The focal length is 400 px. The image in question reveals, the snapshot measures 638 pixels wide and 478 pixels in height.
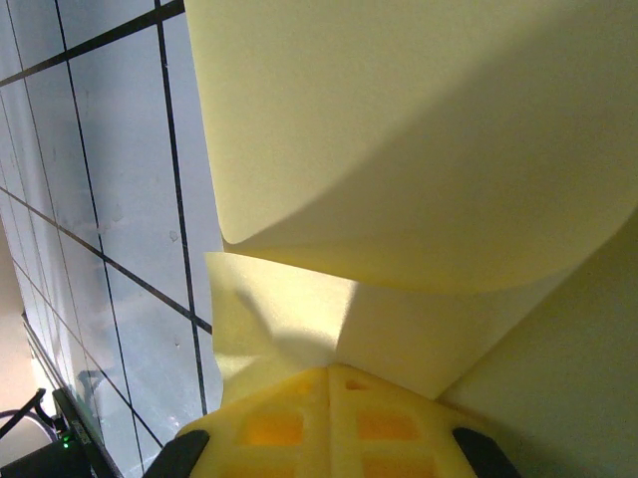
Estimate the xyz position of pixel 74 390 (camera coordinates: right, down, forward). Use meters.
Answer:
(-0.248, 0.150, 0.396)

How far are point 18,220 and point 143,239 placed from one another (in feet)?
1.12

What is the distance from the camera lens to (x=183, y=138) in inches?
4.77

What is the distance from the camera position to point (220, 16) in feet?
0.31

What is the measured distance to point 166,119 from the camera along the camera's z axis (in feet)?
0.41

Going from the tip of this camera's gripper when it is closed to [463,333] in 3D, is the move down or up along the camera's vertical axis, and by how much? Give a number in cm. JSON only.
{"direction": "up", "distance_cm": 1.9}

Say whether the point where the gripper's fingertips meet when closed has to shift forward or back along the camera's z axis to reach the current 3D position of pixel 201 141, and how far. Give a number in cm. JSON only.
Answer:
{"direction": "forward", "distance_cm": 2.1}

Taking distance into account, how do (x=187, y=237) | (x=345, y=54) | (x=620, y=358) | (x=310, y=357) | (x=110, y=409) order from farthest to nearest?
(x=110, y=409) → (x=187, y=237) → (x=310, y=357) → (x=345, y=54) → (x=620, y=358)

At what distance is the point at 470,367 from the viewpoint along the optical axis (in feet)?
0.22

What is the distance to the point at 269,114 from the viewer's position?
0.09 m

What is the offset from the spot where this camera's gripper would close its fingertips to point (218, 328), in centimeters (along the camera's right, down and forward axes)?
(-3.4, -0.7, 3.2)

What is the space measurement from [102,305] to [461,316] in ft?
0.77

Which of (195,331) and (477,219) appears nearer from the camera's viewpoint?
(477,219)

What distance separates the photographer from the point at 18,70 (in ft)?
0.85

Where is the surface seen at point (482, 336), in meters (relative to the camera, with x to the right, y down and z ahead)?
(0.027, 0.015, 0.065)

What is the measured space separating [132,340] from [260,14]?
183 mm

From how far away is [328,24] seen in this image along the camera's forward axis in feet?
0.24

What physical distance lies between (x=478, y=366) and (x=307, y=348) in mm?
43

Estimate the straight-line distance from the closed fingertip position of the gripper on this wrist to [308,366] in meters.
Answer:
0.008

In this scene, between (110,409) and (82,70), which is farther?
(110,409)

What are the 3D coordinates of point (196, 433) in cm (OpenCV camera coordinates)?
(-2.0, 3.1, 6.3)

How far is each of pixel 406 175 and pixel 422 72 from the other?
1.7 cm

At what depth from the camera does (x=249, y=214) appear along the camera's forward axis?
104 mm

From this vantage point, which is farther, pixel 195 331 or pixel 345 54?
pixel 195 331

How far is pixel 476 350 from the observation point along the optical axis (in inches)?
2.61

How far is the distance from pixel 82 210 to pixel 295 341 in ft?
0.60

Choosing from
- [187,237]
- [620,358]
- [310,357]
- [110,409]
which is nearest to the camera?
[620,358]
